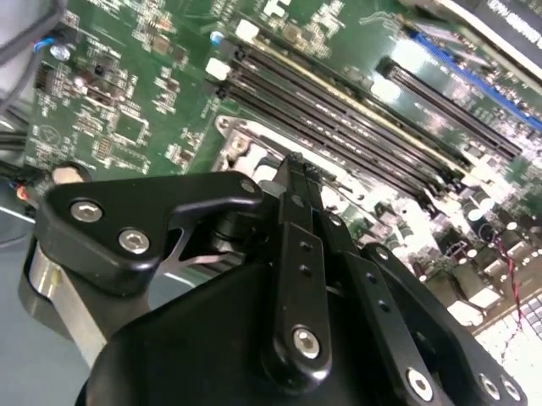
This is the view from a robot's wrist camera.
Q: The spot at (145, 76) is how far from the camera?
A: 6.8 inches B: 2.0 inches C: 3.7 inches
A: A
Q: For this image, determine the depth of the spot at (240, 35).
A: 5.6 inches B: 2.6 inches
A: A
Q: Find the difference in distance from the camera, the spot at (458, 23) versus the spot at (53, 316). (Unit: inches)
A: 0.9 inches
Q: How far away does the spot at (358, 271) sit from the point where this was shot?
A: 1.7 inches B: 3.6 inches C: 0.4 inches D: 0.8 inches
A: B
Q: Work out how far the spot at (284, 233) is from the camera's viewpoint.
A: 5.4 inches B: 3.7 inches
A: B
